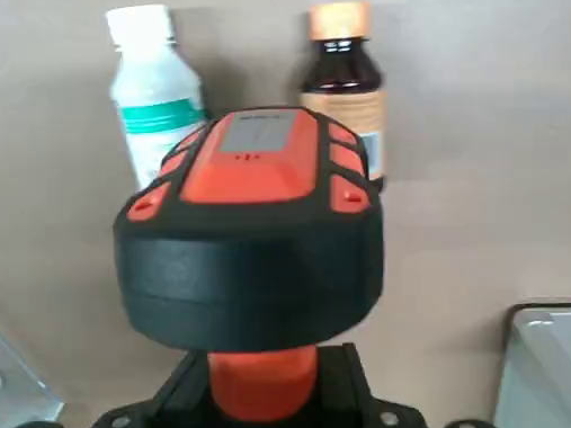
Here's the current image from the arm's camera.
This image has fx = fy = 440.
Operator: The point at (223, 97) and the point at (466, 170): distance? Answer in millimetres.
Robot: About 155 mm apart.
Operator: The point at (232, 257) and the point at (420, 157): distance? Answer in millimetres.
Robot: About 216 mm apart.
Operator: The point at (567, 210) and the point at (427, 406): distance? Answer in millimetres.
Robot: About 190 mm apart.
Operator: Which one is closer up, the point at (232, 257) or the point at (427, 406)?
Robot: It's the point at (232, 257).
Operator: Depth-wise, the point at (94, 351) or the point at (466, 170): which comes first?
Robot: That would be the point at (466, 170).
